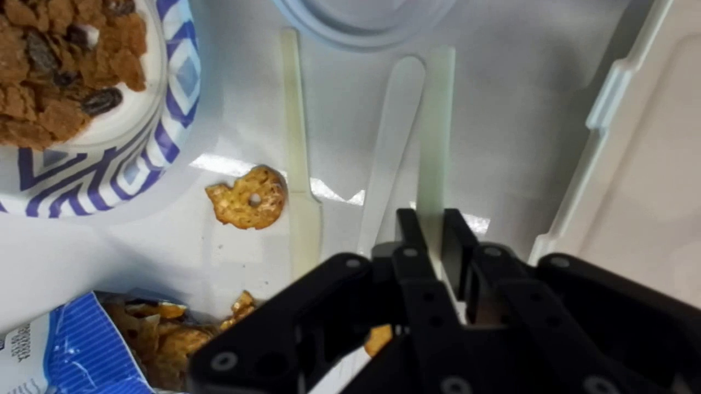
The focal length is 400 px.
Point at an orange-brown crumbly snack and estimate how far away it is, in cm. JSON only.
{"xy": [238, 204], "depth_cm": 21.6}
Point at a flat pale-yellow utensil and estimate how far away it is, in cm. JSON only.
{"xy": [298, 143], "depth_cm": 20.7}
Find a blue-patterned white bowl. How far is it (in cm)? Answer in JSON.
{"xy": [183, 77], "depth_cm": 16.4}
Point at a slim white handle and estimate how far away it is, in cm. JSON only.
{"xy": [390, 148], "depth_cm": 21.0}
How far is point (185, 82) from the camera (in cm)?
16.5
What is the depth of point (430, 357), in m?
0.075
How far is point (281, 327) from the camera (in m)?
0.093
